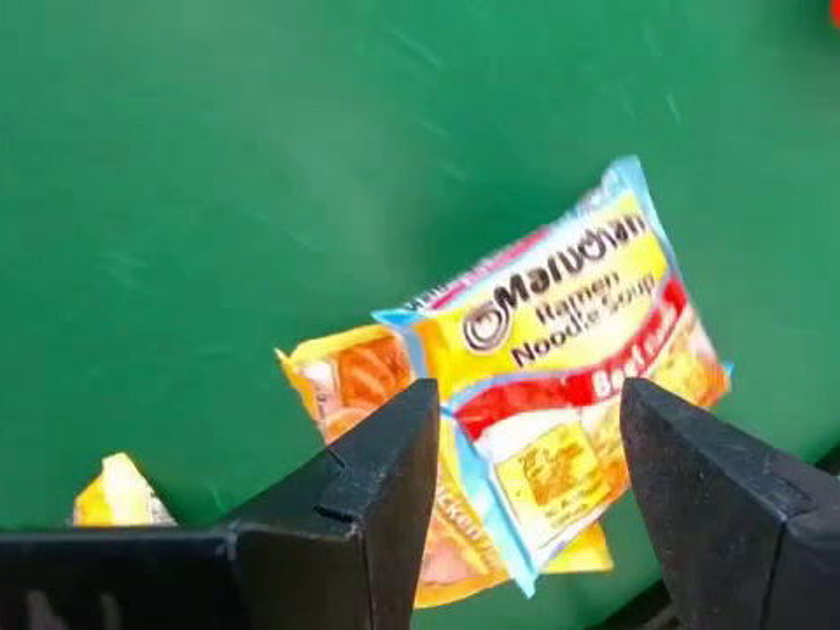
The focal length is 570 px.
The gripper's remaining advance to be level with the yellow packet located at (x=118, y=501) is 5.3 inches.
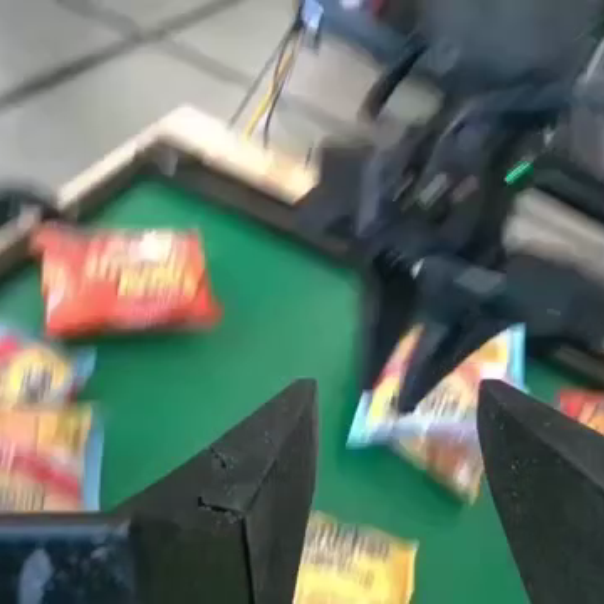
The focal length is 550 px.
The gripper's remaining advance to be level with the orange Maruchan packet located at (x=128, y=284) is 13.7 inches.
